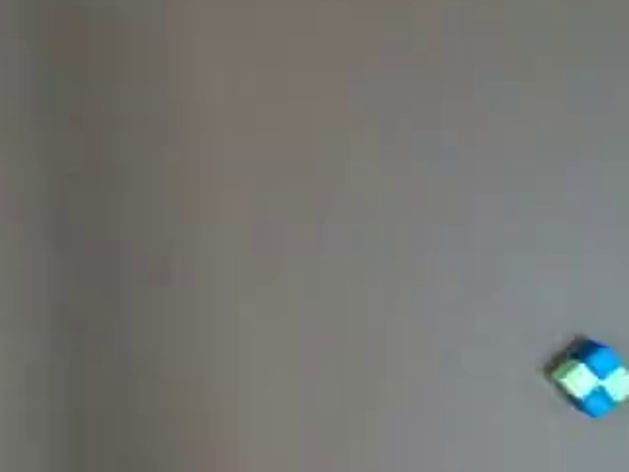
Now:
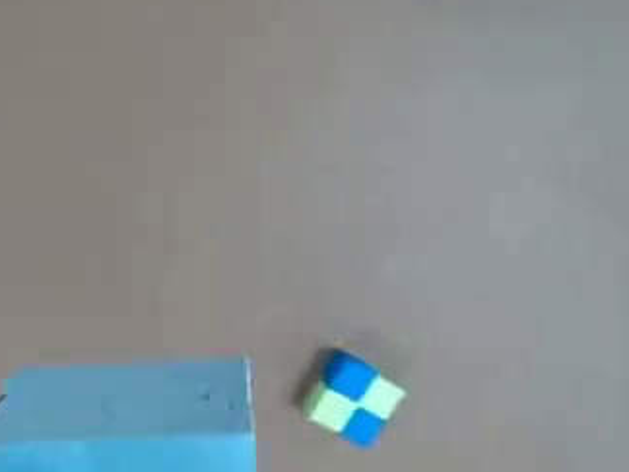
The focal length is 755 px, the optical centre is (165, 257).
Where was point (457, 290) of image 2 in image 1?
out of view
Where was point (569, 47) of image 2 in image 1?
out of view
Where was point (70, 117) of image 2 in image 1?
[464, 114]
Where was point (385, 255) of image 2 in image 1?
out of view
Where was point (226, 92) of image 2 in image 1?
[575, 131]
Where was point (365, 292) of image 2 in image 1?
[626, 304]
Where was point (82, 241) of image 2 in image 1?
[440, 201]
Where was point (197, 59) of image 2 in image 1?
[563, 102]
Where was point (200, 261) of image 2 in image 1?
[517, 242]
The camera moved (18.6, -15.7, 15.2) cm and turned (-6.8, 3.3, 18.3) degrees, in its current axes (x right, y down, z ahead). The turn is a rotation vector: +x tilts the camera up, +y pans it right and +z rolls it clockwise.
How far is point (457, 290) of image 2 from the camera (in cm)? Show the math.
Same point in image 1: out of view, so can't triangulate
Depth by eye ≈ 42.9 cm
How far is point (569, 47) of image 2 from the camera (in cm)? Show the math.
Same point in image 1: out of view, so can't triangulate
Depth by eye ≈ 40.6 cm
